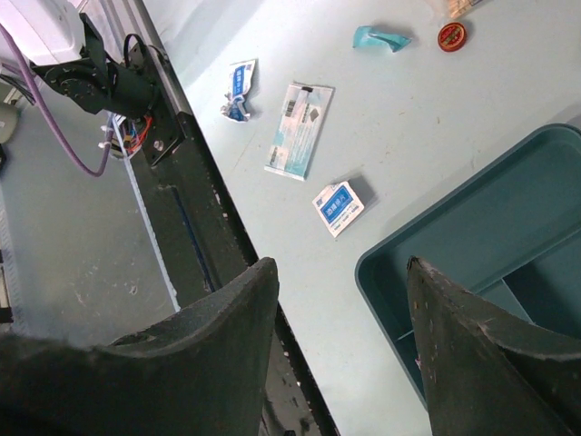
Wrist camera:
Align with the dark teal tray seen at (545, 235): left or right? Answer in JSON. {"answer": "right"}
